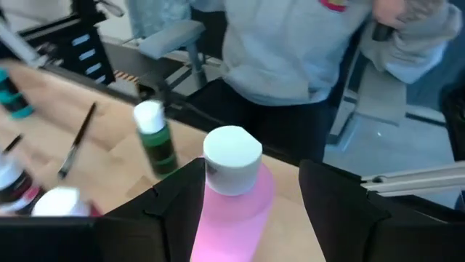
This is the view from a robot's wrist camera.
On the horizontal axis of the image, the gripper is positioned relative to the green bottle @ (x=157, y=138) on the right.
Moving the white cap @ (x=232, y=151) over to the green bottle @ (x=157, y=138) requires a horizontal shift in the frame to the left.
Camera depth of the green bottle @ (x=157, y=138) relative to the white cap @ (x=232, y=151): farther.
